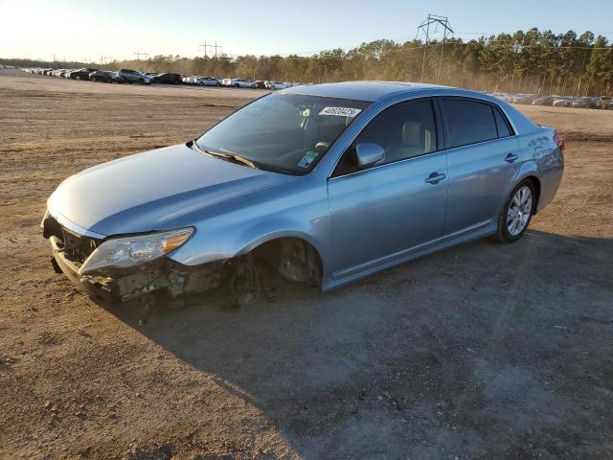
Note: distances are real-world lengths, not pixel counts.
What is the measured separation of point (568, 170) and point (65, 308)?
10.1 meters

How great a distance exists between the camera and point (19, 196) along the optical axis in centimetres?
667

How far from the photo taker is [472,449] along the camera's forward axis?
8.25 feet

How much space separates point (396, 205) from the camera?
407 centimetres

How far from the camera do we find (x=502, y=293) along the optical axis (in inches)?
171

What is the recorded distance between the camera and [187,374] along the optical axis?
3020 millimetres

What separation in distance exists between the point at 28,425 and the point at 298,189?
2108mm

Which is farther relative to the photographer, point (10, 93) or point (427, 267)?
point (10, 93)

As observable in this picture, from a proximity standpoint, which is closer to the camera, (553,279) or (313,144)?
(313,144)

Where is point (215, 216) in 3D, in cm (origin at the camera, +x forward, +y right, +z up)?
(322, -59, 9)

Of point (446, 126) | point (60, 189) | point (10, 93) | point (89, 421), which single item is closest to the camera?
point (89, 421)

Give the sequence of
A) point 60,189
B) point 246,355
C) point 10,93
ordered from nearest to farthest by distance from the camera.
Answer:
point 246,355
point 60,189
point 10,93

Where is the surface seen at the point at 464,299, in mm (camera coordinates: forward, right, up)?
(4199, 1313, -579)

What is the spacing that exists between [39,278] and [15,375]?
1406 millimetres

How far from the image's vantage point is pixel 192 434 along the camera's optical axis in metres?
2.54

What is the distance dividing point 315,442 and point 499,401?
114 cm

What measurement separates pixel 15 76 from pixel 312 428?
79.8m

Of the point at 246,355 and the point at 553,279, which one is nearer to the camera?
the point at 246,355

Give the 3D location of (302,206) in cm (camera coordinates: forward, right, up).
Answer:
(353, -3, 16)

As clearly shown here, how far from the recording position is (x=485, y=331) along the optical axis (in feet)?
12.1

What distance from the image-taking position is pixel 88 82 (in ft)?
177

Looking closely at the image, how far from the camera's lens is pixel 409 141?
4.30 m

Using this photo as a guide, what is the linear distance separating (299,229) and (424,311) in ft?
4.10
